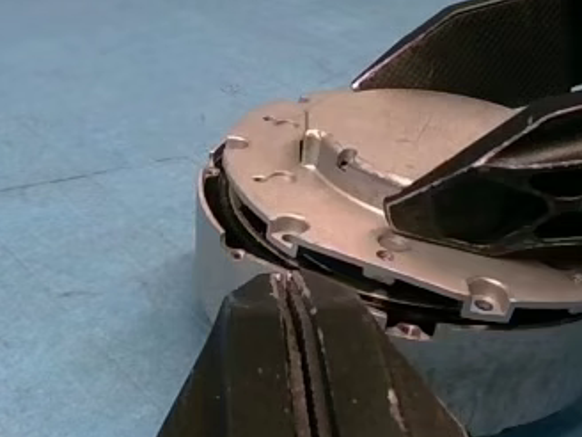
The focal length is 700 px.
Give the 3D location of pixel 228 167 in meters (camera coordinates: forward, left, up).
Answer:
(0.130, 0.012, 0.009)

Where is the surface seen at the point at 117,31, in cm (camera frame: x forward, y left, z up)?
(33.3, 8.4, 9.1)

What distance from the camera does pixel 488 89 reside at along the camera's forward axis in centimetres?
16.8

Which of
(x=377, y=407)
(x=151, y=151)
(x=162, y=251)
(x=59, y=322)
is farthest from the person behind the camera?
(x=151, y=151)

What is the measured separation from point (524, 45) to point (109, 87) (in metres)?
0.166

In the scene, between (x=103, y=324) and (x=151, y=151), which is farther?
(x=151, y=151)

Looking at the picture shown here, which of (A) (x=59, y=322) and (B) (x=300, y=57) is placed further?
(B) (x=300, y=57)

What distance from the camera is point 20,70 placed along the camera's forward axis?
10.96 inches

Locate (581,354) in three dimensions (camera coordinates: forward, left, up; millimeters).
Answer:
(122, -48, -23)

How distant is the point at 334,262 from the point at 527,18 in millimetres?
83

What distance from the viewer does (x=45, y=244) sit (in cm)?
17.9

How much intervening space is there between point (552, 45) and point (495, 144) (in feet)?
0.227

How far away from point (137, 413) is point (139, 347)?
0.019 m

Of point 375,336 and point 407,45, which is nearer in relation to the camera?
point 375,336

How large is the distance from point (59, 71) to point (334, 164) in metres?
0.190

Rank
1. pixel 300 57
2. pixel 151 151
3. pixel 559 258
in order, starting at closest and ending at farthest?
pixel 559 258 < pixel 151 151 < pixel 300 57

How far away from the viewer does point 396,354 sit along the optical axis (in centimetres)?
8.0

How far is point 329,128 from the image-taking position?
0.446 ft

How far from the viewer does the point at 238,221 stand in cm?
12.7

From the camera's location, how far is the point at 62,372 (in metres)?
0.142

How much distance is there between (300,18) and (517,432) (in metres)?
0.273

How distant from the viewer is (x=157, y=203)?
7.93 inches

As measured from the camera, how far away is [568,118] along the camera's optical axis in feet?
0.343
